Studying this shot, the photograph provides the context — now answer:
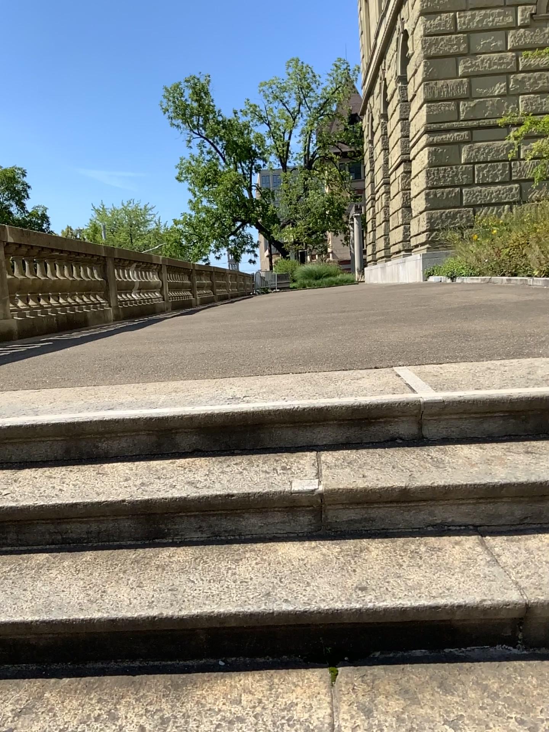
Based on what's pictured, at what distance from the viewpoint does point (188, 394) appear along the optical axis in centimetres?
204

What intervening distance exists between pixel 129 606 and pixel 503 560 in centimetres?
86

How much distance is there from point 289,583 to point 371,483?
36cm

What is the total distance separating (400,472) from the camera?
164 centimetres

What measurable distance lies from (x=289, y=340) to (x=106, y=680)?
2074 millimetres

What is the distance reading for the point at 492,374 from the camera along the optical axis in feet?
7.08

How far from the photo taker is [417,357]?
2512 mm

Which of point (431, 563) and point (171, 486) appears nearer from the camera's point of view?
point (431, 563)

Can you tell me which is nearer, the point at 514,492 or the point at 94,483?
the point at 514,492

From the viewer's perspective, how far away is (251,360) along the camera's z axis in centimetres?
270

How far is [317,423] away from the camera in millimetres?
1888

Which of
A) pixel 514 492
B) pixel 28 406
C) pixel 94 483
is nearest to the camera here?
pixel 514 492

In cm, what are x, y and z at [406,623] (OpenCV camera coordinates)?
(28, 56, 129)

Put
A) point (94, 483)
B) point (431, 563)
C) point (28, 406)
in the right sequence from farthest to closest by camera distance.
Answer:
point (28, 406) > point (94, 483) > point (431, 563)

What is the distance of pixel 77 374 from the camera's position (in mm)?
2723

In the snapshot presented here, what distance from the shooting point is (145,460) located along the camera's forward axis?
184 cm

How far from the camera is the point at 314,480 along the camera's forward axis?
1.62 m

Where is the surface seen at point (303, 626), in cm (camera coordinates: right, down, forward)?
(6, 58, 133)

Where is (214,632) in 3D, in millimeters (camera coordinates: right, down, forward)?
(-131, 610, 1356)

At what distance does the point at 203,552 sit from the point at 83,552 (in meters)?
0.34

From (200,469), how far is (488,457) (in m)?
0.81

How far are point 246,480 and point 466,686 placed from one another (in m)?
0.71
